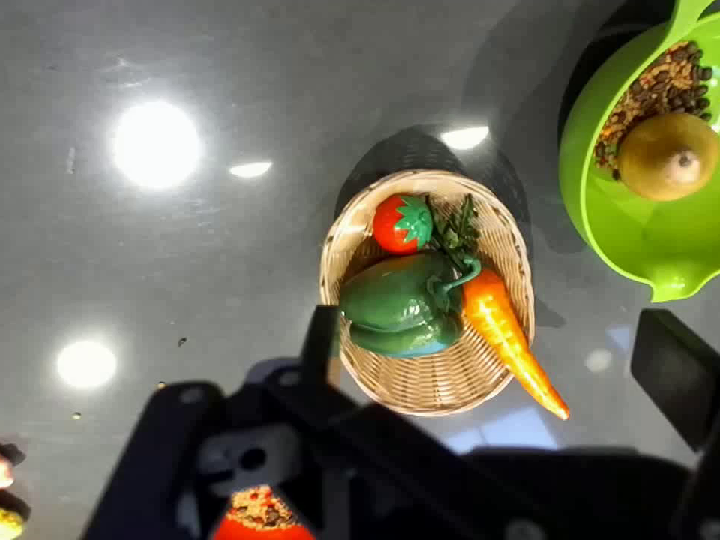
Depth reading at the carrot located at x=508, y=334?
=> 43.4 centimeters
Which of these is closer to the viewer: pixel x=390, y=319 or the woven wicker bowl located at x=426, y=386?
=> Pixel x=390, y=319
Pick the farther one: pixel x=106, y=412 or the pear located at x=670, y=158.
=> Pixel x=106, y=412
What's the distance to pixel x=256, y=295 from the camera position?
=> 46.6 centimeters
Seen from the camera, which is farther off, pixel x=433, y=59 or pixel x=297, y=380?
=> Pixel x=433, y=59
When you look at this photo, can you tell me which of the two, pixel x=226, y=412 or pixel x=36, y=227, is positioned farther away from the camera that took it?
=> Pixel x=36, y=227
